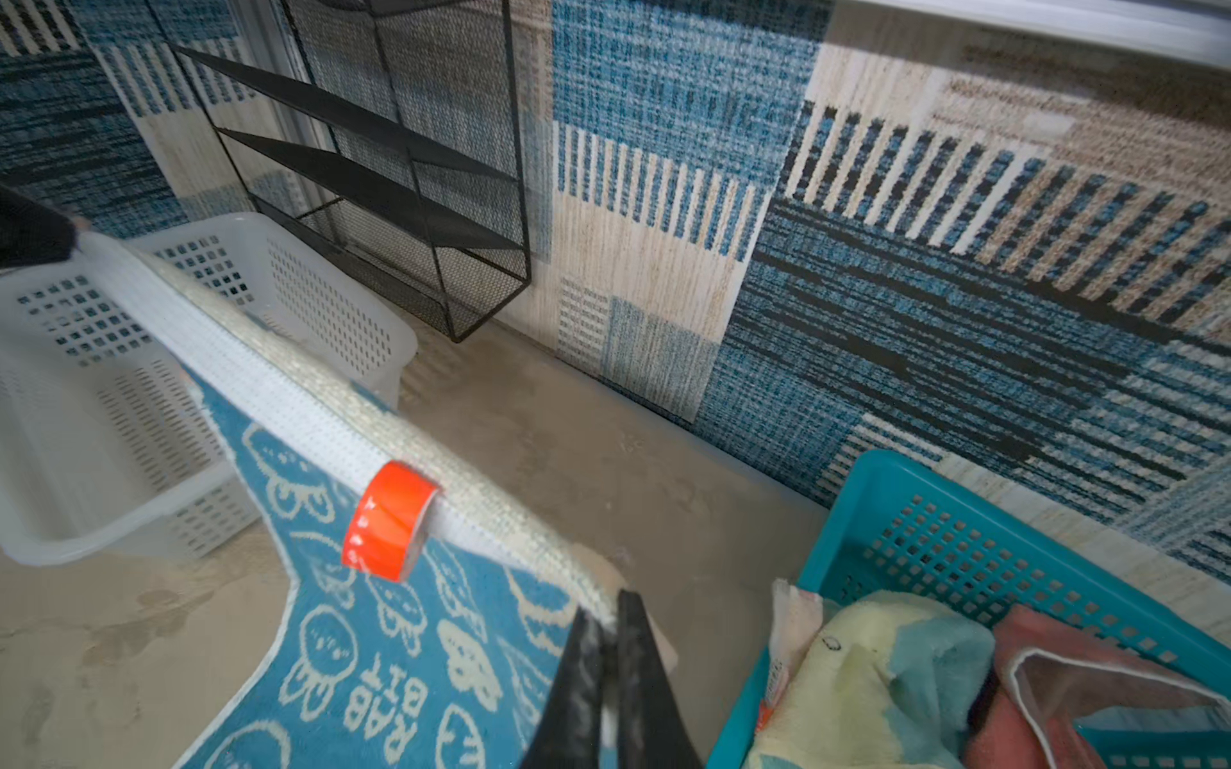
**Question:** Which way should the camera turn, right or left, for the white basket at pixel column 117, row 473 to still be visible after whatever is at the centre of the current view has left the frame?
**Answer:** Left.

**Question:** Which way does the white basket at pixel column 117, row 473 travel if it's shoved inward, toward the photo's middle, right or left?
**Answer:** Right.

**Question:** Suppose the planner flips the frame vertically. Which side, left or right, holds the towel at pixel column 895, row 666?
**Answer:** Right.

